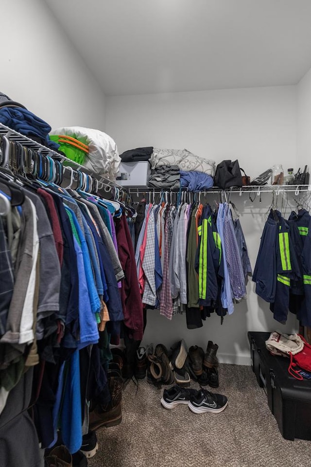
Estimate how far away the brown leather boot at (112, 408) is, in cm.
159.8
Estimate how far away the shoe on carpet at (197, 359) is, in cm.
220.1
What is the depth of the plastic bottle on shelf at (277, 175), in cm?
215.8
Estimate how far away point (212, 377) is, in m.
2.059
